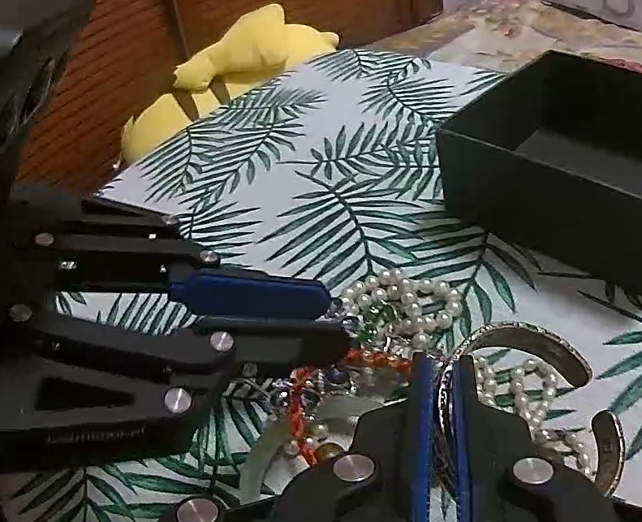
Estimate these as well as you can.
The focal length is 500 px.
What's the z-distance of the spot at pixel (108, 496) from the camera?
20.1cm.

What's the spatial distance between the yellow plush toy @ (234, 65) and the open black box @ (550, 203)?
64.7cm.

I'd like the distance from the camera to the spot at pixel (398, 197).
29.9cm.

Any idea how far the spot at pixel (398, 197) is from the spot at pixel (258, 440)?
16.9cm.

what is distance between the spot at pixel (524, 235) and the spot at pixel (413, 99)
19.5cm.

Depth check: which is nearer the camera, the yellow plush toy @ (234, 65) or the open black box @ (550, 203)?
The open black box.

In terms of depth, which comes first from the camera: the spot at pixel (368, 488) or the spot at pixel (238, 202)?
The spot at pixel (368, 488).

What's the distance between the spot at pixel (238, 202) and the spot at pixel (108, 496)?
20.6cm.

